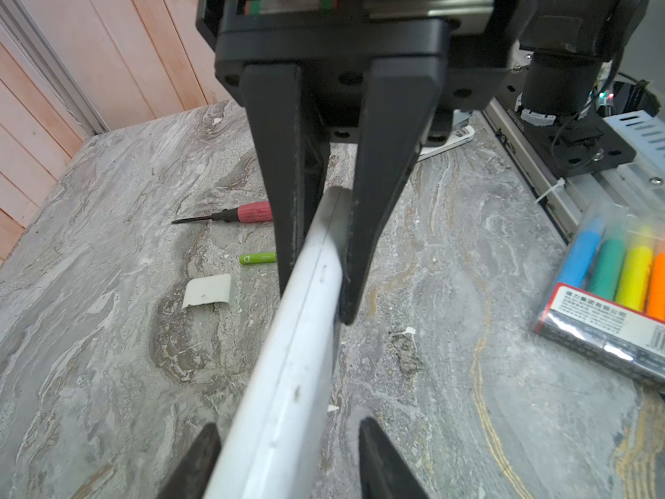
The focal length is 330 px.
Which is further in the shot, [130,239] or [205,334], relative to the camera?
[130,239]

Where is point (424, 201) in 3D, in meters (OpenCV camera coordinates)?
(0.097, -0.049, 0.380)

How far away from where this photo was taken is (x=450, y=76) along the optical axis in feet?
0.380

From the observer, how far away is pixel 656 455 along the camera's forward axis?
0.229 m

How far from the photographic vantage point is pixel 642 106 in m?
0.412

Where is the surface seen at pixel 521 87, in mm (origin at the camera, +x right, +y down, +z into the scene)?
(217, -178, 424)

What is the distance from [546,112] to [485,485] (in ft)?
1.166

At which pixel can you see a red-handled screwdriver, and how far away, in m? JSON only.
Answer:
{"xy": [253, 212], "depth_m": 0.387}

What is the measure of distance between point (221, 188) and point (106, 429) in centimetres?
29.8

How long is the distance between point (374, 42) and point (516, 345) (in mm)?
254

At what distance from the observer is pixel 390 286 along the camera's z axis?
32.2cm

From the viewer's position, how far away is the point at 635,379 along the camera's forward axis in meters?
0.251

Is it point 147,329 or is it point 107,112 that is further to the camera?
point 107,112

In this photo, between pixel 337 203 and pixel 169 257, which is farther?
pixel 169 257

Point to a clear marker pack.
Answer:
(634, 312)

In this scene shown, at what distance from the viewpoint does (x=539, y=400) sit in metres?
0.252

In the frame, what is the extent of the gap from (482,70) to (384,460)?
109mm

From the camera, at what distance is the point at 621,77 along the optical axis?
44.1cm

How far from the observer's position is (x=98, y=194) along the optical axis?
0.503 meters
